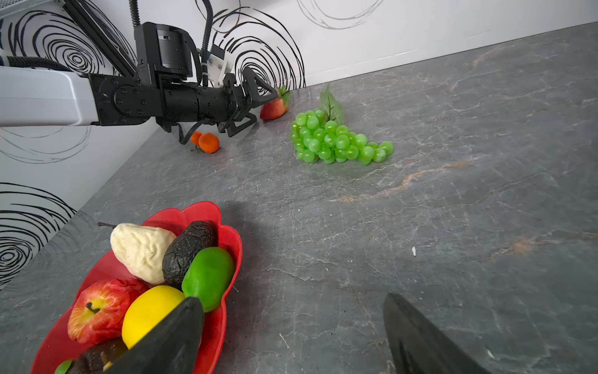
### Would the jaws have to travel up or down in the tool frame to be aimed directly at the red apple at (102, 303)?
Down

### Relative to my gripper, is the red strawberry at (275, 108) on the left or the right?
Left

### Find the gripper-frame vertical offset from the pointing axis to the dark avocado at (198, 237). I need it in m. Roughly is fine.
Down 0.08 m

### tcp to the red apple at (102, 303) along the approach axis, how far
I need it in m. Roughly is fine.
0.09 m

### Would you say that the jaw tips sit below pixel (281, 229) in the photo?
Yes

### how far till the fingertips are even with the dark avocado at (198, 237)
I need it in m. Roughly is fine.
0.14 m

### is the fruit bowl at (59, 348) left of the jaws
Yes

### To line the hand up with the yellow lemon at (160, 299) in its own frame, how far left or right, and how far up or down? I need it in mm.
Left 130 mm, then down 102 mm

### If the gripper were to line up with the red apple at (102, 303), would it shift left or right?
Left

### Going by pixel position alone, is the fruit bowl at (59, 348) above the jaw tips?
No

